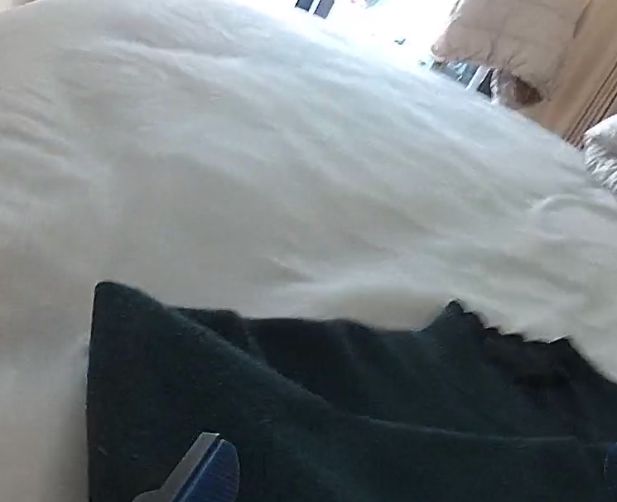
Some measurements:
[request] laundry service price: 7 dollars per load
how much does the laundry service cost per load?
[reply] 7 dollars
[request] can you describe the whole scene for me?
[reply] a dark green garment or cloth with a scalloped-looking edge is spread on a wrinkled white surface that looks like a bed. blue gripper tips poke in at the bottom. at the top there's bright light and some pale, puffy fabric near something brown.
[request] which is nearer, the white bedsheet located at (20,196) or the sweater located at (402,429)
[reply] The sweater
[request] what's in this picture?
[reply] a dark green piece of clothing or fabric lying on a white bed-like surface, with gripper tips at the bottom edge.
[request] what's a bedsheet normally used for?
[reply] it covers a mattress so there's a clean, soft layer to sleep on.
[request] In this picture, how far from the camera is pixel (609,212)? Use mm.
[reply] 903 millimeters
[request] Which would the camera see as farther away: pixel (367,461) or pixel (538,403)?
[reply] Pixel (538,403)
